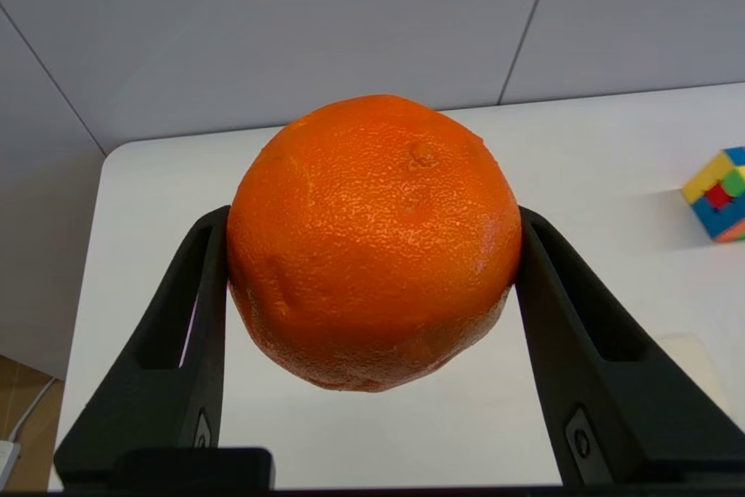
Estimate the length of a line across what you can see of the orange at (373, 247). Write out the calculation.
Actual size ≈ 6.5 cm
Opposite edges: (309, 113), (432, 371)
Size in pixels = √((432 - 309)² + (371 - 113)²) = 286 px
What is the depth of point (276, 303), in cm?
9.7
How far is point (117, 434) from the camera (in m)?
0.068
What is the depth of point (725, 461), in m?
0.063
